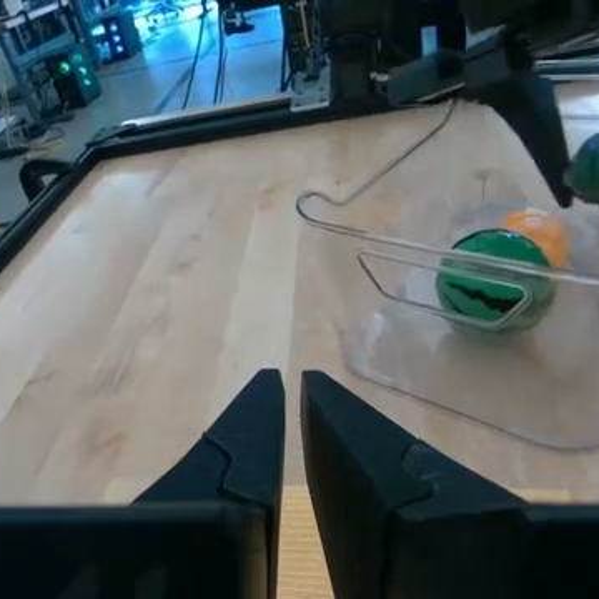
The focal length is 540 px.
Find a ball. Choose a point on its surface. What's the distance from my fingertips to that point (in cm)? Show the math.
Where the fingertips would meet: at (295, 398), depth ≈ 11.0 cm
Ball: at (543, 227), depth ≈ 35.5 cm
Ahead = object depth − fingertip depth = 35.5 − 11.0 = 24.5 cm
Right of the fingertips ≈ 18.7 cm
Down from the fingertips ≈ -7.0 cm
Straight-line distance = √(ahead² + right² + down²) = √(24.5² + 18.7² + (-7.0)²) = 31.6 cm
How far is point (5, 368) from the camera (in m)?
0.403
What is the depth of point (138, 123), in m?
0.796
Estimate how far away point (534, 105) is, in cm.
27.0
